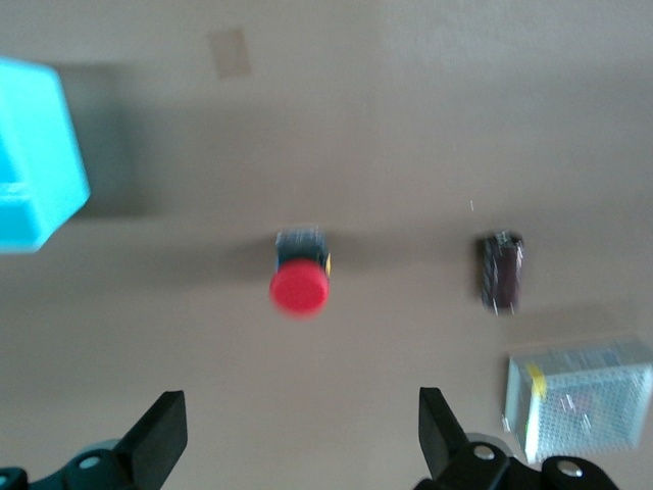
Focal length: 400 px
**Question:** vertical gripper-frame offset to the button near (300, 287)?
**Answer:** Up 3.0 cm.

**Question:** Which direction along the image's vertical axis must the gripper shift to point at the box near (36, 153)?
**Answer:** Up.

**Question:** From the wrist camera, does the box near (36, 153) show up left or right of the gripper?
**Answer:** Left.

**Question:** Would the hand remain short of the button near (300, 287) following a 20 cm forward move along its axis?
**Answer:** Nope.

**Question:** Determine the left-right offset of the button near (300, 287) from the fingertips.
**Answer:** Left 0.8 cm.

